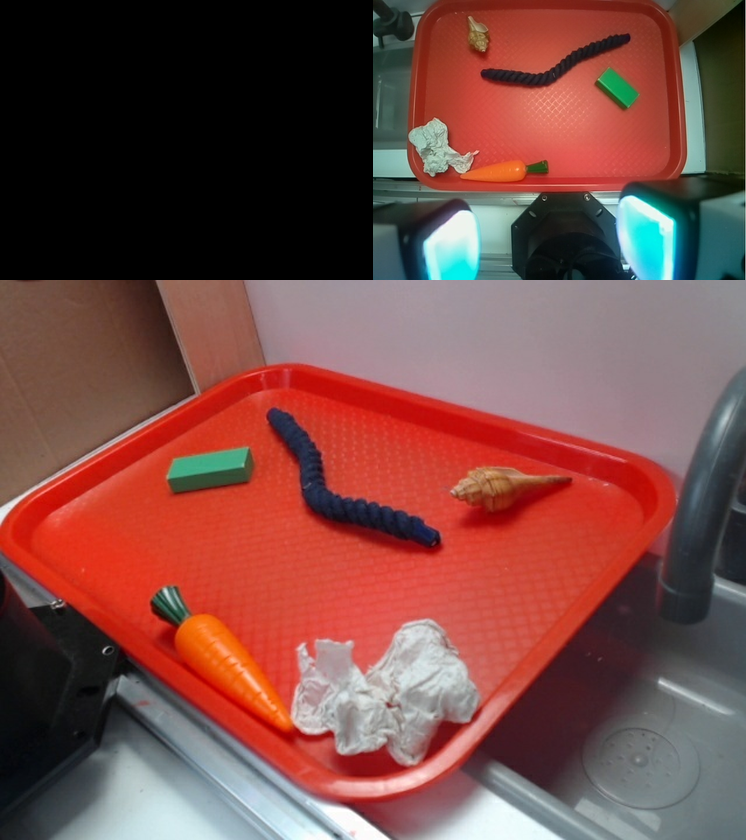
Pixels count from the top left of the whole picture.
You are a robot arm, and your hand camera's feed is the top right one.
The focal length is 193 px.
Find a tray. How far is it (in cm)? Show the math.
Pixel: (548, 128)
Opposite edges: (410, 95), (683, 95)
Apparent size = 683 - 410 = 273 px
True size: about 41.0 cm
Distance = focal length * true size / apparent size = 193 * 41.0 / 273 = 29.0 cm
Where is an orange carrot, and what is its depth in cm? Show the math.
Pixel: (498, 172)
Opposite edges: (460, 177), (548, 167)
Apparent size = sqrt((548 - 460)^2 + (177 - 167)^2) = 89 px
True size: about 12.6 cm
Distance = focal length * true size / apparent size = 193 * 12.6 / 89 = 27.3 cm
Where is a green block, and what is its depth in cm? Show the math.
Pixel: (618, 87)
Opposite edges: (602, 74), (633, 102)
Apparent size = sqrt((633 - 602)^2 + (102 - 74)^2) = 42 px
True size: about 6.1 cm
Distance = focal length * true size / apparent size = 193 * 6.1 / 42 = 28.0 cm
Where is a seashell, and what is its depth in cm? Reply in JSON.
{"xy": [479, 35], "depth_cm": 25.9}
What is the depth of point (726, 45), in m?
0.238
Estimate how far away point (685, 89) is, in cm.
29.5
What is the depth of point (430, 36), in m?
0.287
